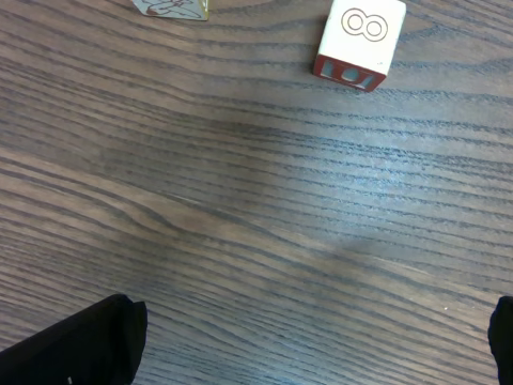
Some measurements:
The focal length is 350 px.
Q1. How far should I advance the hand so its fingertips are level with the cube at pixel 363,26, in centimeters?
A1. approximately 8.7 cm

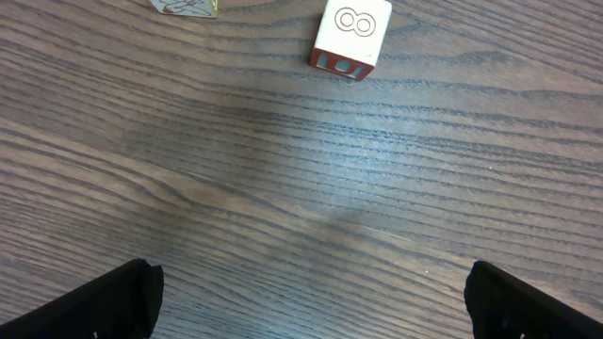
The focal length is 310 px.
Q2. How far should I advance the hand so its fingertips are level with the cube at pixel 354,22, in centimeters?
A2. approximately 8.7 cm

